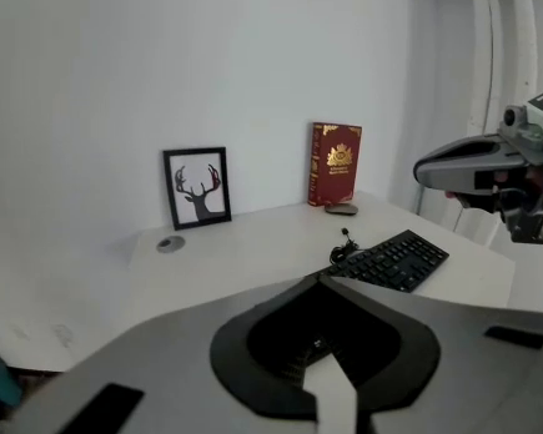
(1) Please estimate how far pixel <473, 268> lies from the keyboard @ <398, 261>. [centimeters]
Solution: 20.6 centimeters
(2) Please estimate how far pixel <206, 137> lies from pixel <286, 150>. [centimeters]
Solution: 22.9 centimeters
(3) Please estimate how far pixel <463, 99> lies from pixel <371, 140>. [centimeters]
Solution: 59.5 centimeters
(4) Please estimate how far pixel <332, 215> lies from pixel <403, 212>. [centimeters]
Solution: 25.9 centimeters
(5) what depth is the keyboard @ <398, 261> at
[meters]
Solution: 0.323 meters
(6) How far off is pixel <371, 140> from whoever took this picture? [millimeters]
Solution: 633 millimeters
